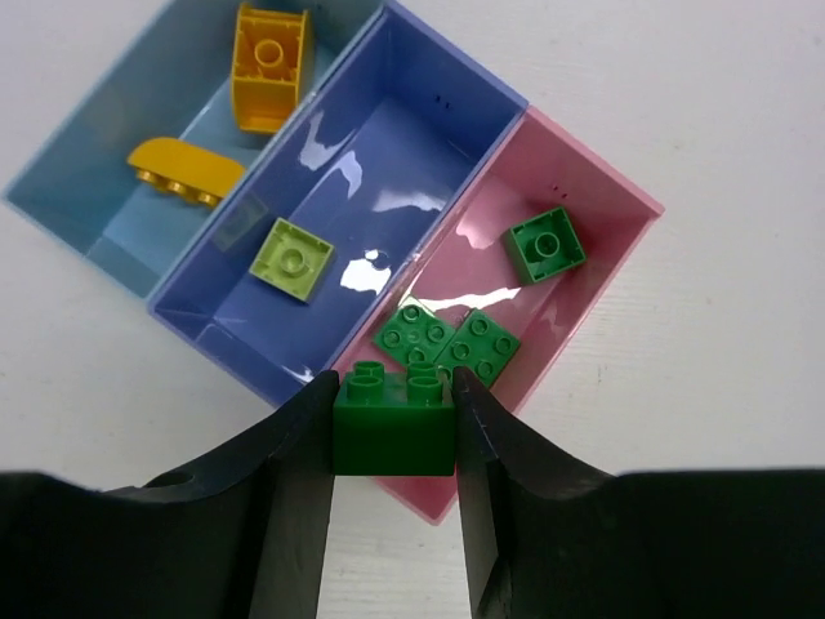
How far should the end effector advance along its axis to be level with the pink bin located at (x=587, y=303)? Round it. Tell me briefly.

Roughly 6 centimeters ahead of the tips.

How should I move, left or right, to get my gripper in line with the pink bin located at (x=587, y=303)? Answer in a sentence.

I'm going with right.

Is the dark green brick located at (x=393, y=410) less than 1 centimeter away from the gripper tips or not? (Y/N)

N

